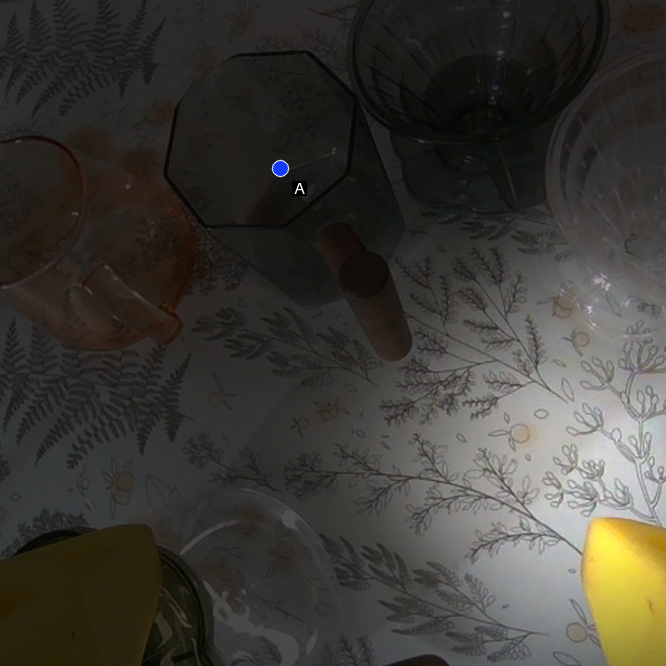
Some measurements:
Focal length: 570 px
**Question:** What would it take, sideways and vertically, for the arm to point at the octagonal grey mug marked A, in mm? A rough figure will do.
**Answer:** The alignment correction needed for the octagonal grey mug marked A in the gripper's frame is 45 millimetres to the left and 23 millimetres up.

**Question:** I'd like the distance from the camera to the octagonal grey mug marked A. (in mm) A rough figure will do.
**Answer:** In camera coordinates, the octagonal grey mug marked A has a depth of 309 millimetres.

